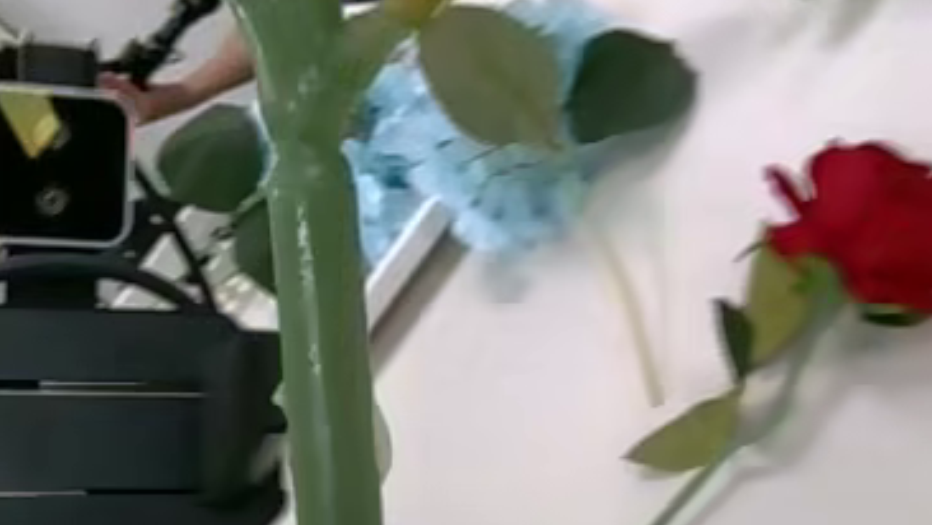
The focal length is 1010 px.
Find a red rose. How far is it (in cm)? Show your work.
Location: (887, 228)
Endpoints: (853, 297), (897, 154)
Apparent size = sqrt((897 - 853)**2 + (297 - 154)**2) = 150 px
Real size ~ 5.9 cm
Depth = focal length * real size / apparent size = 1010 * 5.9 / 150 = 39.7 cm
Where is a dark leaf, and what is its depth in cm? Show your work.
Location: (614, 85)
Endpoints: (574, 86), (696, 86)
Apparent size = 696 - 574 = 122 px
Real size ~ 7.7 cm
Depth = focal length * real size / apparent size = 1010 * 7.7 / 122 = 63.7 cm
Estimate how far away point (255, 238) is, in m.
0.787
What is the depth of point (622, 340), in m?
0.555
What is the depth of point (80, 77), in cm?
28.0
